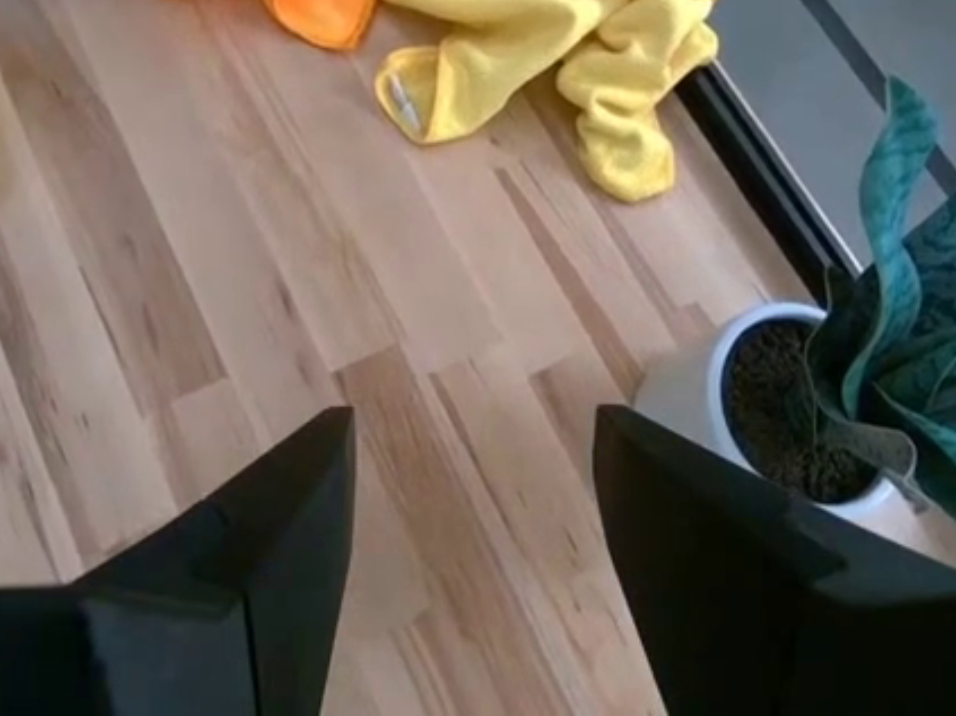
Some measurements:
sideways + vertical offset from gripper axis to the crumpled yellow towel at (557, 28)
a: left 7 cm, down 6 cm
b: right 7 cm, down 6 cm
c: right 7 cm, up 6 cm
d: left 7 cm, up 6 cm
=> c
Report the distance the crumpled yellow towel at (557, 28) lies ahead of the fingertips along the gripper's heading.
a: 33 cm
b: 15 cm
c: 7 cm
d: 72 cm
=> a
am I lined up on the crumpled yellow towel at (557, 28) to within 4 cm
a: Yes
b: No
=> b
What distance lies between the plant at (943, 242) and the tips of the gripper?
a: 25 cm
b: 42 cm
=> a
